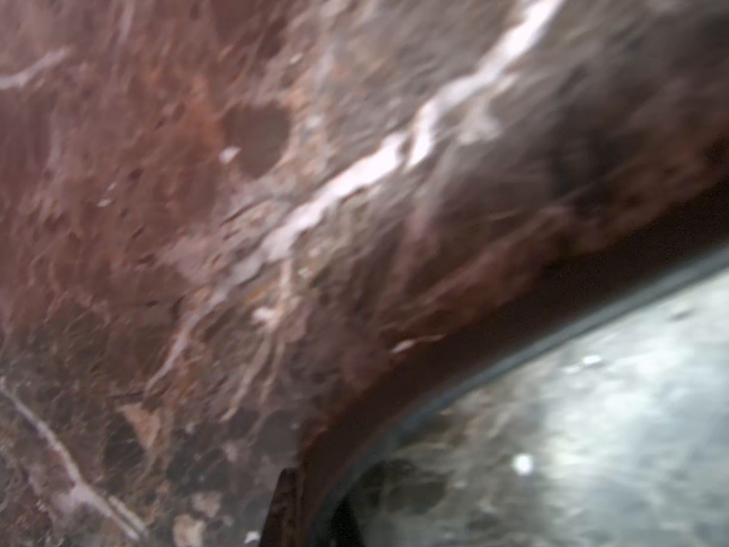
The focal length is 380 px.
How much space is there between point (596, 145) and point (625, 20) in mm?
18

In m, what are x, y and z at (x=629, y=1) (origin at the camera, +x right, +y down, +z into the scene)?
(0.041, -0.041, 0.067)

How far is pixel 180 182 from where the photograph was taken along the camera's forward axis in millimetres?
86

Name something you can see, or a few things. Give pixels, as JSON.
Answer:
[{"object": "strap", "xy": [537, 320]}]

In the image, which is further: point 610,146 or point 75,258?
point 75,258

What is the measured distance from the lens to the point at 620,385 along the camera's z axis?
0.260ft

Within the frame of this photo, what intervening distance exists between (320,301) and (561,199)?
5.0 centimetres

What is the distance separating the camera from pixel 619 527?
85 mm

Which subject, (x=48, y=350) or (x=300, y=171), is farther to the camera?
(x=48, y=350)

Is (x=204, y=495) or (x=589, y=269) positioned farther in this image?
(x=204, y=495)

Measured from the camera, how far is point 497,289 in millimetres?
79

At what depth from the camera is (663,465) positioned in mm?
81

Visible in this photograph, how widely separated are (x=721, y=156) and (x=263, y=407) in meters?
0.100

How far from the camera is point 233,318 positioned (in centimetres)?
9.1

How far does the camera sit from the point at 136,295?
9.5 centimetres

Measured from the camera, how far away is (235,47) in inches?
3.08

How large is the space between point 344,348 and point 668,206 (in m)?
0.064

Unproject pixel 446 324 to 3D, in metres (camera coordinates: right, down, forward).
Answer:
(0.016, 0.010, 0.082)
